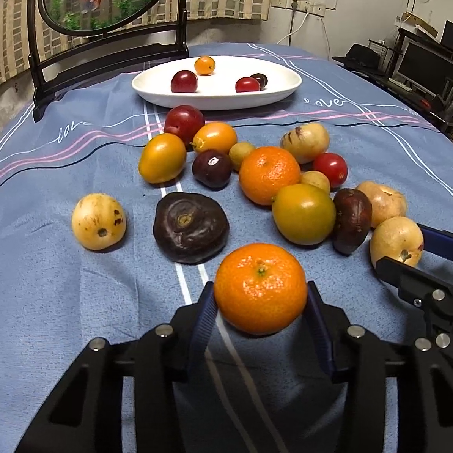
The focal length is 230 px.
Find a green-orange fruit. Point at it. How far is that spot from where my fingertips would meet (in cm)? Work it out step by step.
Where the fingertips would meet: pixel (258, 287), depth ≈ 13.1 cm
Green-orange fruit: pixel (304, 214), depth ≈ 13.4 cm
Forward = object depth − fingertip depth = 13.4 − 13.1 = 0.3 cm
Right of the fingertips ≈ 2.6 cm
Down from the fingertips ≈ -4.2 cm
Distance = √(forward² + right² + down²) = √(0.3² + 2.6² + (-4.2)²) = 4.9 cm
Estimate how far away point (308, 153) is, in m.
0.188
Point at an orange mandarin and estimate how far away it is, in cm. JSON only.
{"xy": [260, 288], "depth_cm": 9.5}
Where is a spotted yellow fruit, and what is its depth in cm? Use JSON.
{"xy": [99, 220], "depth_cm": 11.8}
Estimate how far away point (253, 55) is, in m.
0.451
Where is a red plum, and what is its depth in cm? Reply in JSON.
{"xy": [184, 81], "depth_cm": 24.9}
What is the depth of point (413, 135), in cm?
29.6
